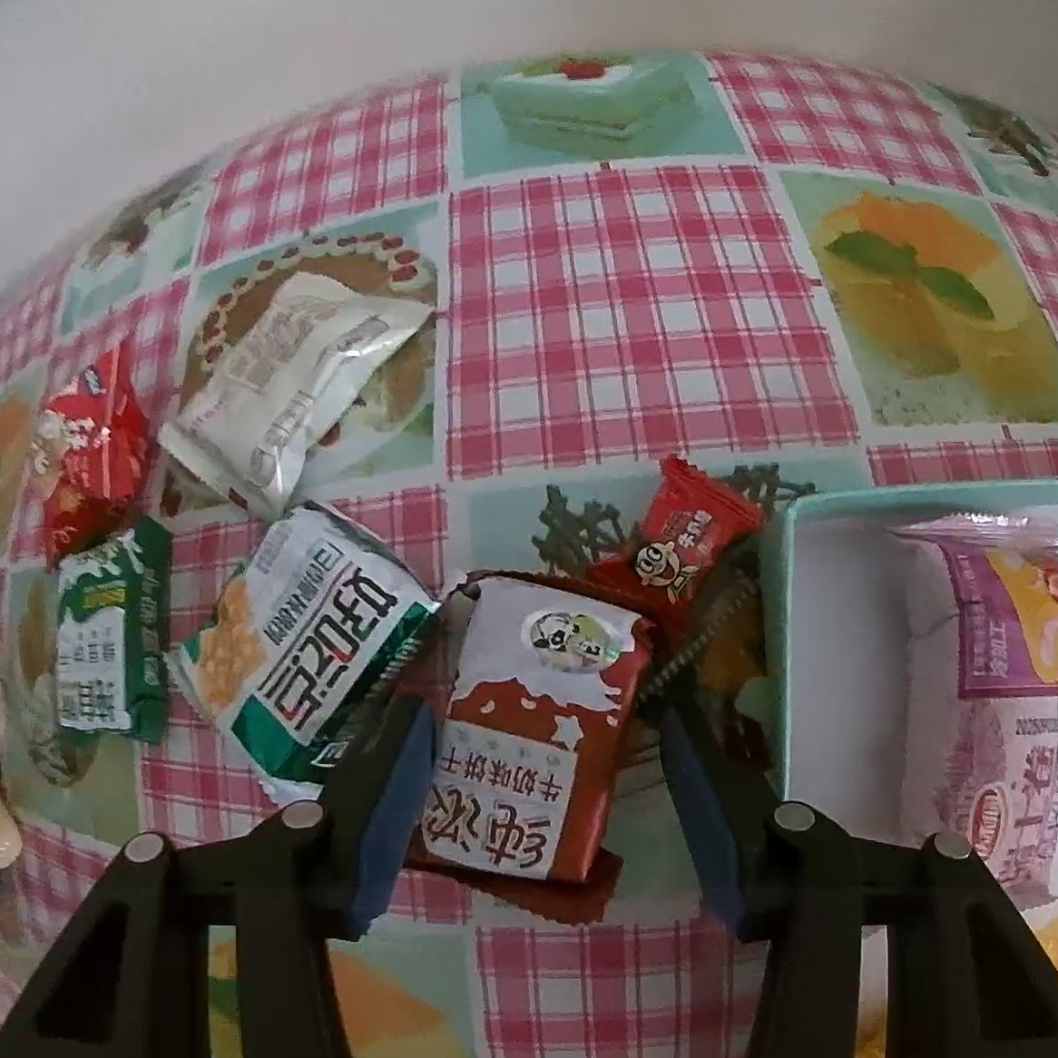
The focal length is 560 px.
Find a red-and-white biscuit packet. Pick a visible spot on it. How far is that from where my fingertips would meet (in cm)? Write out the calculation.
Where the fingertips would meet: pixel (546, 714), depth: about 12.9 cm
Red-and-white biscuit packet: pixel (533, 730), depth: about 11.3 cm
Forward = object depth - fingertip depth = 11.3 - 12.9 = -1.6 cm
Right of the fingertips: about -0.3 cm
Down from the fingertips: about -0.1 cm
Total distance = sqrt(forward^2 + right^2 + down^2) = sqrt((-1.6)^2 + (-0.3)^2 + (-0.1)^2) = 1.6 cm
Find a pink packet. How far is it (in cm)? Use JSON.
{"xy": [996, 694], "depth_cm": 8.6}
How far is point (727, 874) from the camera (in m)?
0.07
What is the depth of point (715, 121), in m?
0.17
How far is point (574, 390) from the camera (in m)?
0.16
